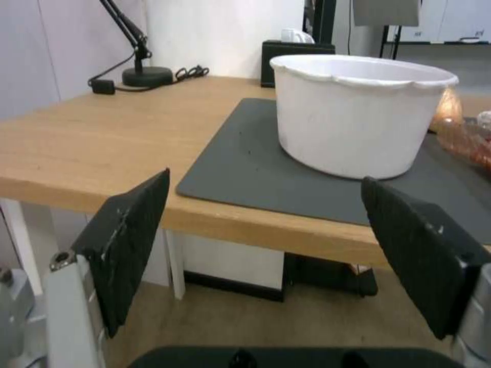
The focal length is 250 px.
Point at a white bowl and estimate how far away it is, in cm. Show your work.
Location: (355, 114)
Endpoints: (277, 111), (429, 123)
Span in the image = sqrt((429 - 277)^2 + (123 - 111)^2) = 152 px
Actual span: about 18.0 cm
Depth = focal length * actual span / span in the image = 250 * 18.0 / 152 = 29.6 cm
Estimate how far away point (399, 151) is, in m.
0.299
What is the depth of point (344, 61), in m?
0.437
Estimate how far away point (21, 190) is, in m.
0.325
